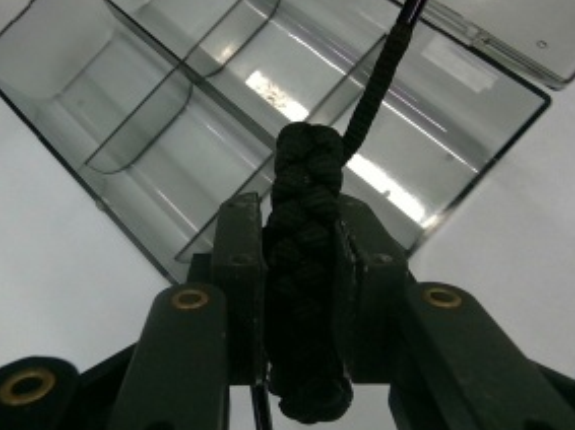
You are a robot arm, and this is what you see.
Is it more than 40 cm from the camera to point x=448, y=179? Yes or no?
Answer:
no
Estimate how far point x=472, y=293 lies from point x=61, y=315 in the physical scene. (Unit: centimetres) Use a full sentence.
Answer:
From point x=61, y=315 to point x=472, y=293 it is 17.5 cm.
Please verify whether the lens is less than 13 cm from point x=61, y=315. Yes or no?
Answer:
no
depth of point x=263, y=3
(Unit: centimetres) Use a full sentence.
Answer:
Seen from the camera, point x=263, y=3 lies at a depth of 20.9 cm.
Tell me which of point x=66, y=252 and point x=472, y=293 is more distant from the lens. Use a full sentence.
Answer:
Between point x=472, y=293 and point x=66, y=252, the one that lies farther from the camera is point x=66, y=252.
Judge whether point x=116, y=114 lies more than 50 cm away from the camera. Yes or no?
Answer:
no
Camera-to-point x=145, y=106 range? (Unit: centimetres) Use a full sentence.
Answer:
Point x=145, y=106 is at a depth of 20.8 cm.
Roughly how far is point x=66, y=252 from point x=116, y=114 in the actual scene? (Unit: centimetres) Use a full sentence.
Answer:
The estimated distance from point x=116, y=114 to point x=66, y=252 is 7.0 cm.
